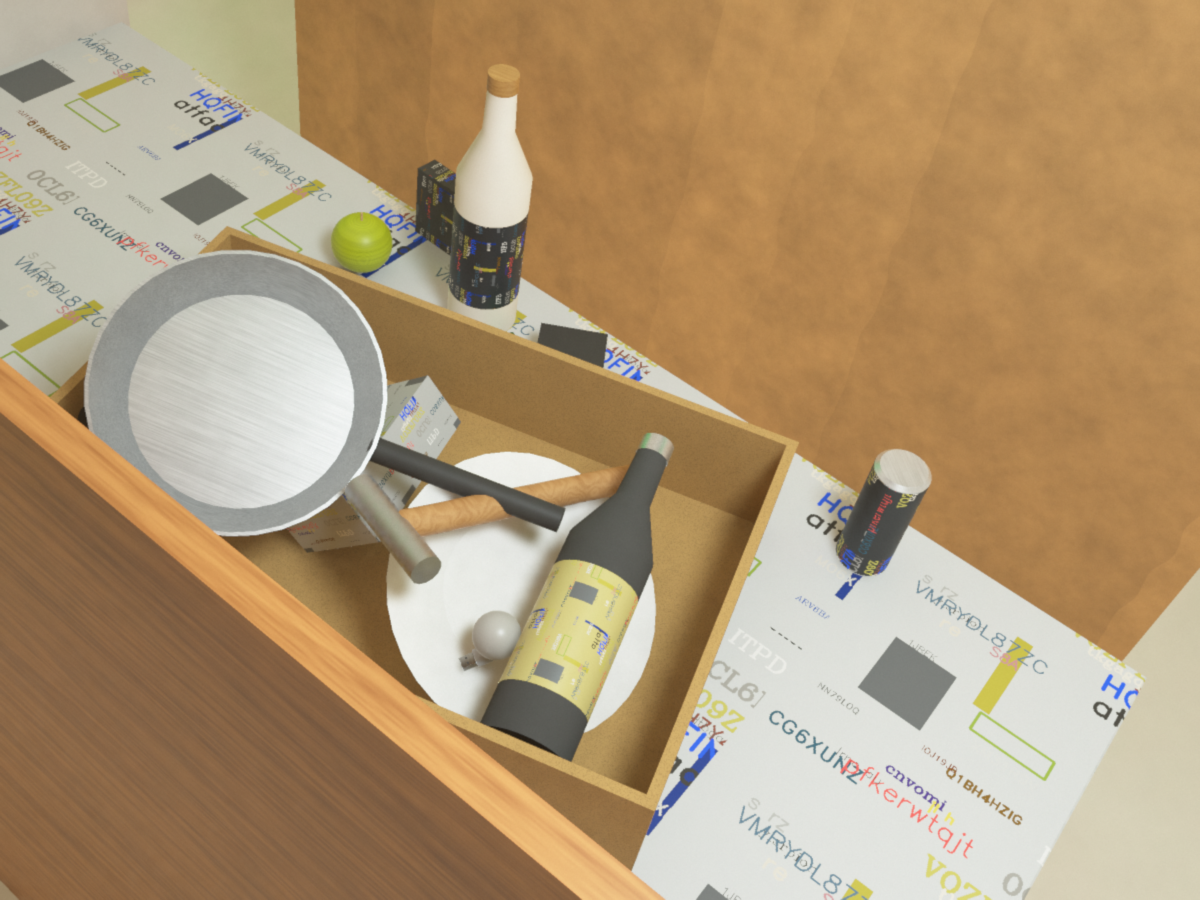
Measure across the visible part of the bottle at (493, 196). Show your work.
Physical span ~ 7.3 cm
Edges: (455, 193), (529, 199)
Span in pixels = sqrt((529 - 455)**2 + (199 - 193)**2) = 74 px
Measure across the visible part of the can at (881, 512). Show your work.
Physical span ~ 5.1 cm
Edges: (857, 500), (908, 525)
Span in pixels = sqrt((908 - 857)**2 + (525 - 500)**2) = 57 px
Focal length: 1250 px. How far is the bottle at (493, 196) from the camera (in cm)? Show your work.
Distance = focal length * physical span / span in pixels = 1250 * 7.3 / 74 = 123.3 cm
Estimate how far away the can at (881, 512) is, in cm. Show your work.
Distance = focal length * physical span / span in pixels = 1250 * 5.1 / 57 = 111.8 cm
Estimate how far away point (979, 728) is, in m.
1.117
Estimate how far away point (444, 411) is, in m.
1.172
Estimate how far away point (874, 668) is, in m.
1.144
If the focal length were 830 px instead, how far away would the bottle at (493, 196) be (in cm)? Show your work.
Distance = focal length * physical span / span in pixels = 830 * 7.3 / 74 = 81.9 cm
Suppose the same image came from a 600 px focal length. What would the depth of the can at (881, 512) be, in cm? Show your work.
Distance = focal length * physical span / span in pixels = 600 * 5.1 / 57 = 53.7 cm
